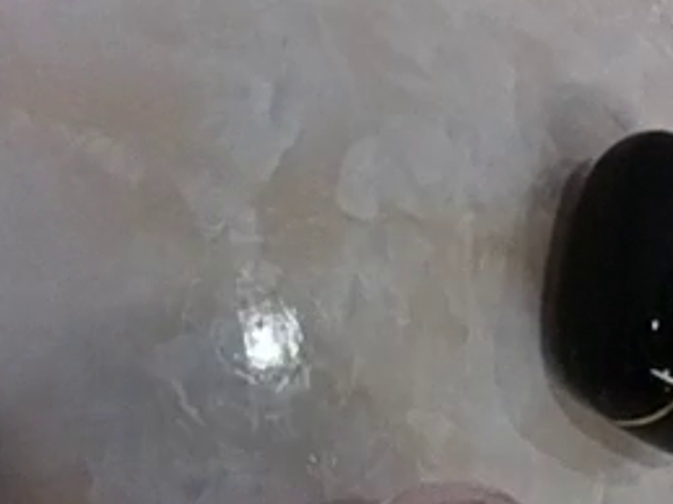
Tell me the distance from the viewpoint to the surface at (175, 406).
106 mm

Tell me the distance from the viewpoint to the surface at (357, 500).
116 mm

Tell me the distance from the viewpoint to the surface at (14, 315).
97 mm

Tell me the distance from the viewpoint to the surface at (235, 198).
118 mm

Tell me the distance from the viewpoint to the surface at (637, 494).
148 mm

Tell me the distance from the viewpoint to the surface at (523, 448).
136 mm

